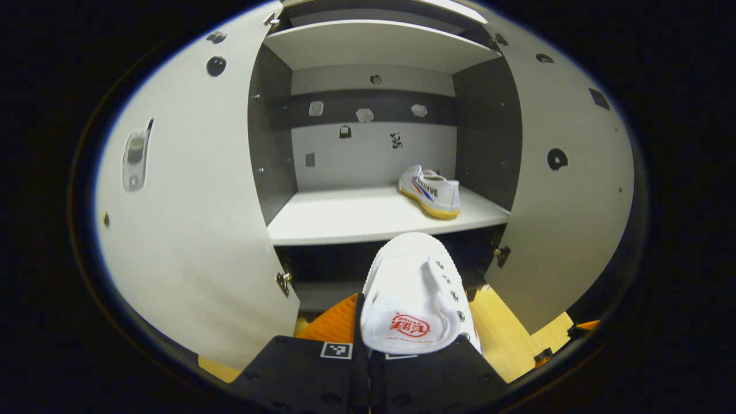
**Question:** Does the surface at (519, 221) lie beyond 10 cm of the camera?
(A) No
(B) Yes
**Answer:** B

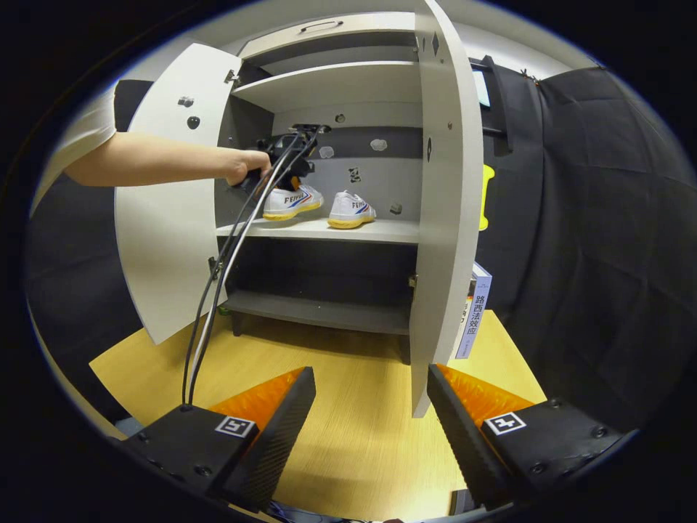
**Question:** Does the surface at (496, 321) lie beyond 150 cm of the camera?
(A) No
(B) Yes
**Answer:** A

